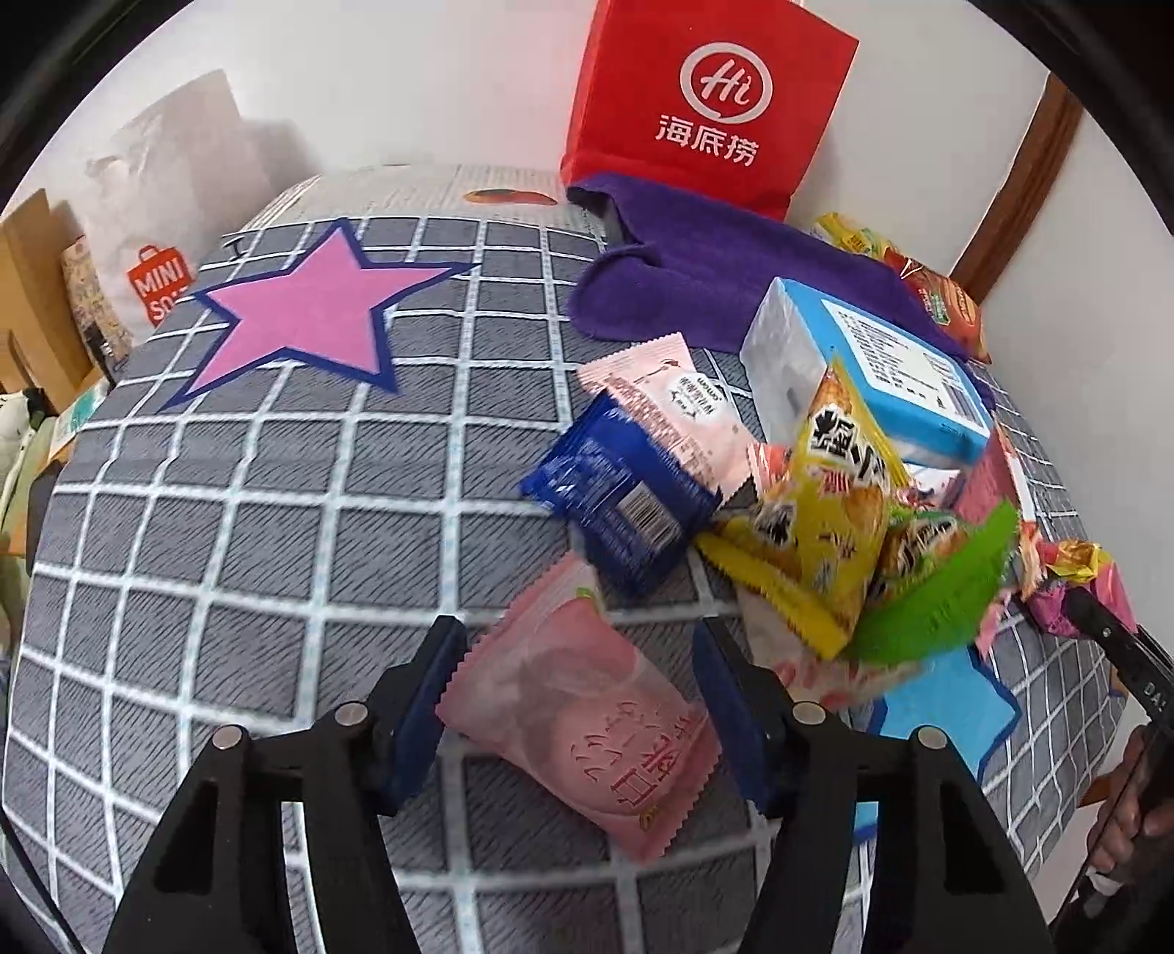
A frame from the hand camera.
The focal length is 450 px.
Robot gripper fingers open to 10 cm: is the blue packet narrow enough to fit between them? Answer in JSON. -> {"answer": true}
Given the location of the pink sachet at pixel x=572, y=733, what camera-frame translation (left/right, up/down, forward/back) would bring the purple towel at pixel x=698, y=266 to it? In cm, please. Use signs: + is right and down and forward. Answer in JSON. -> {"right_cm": -8.9, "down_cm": 23.1, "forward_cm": -19.0}
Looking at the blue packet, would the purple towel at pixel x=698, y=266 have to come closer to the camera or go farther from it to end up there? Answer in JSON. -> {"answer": "closer"}
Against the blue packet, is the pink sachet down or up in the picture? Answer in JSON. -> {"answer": "down"}
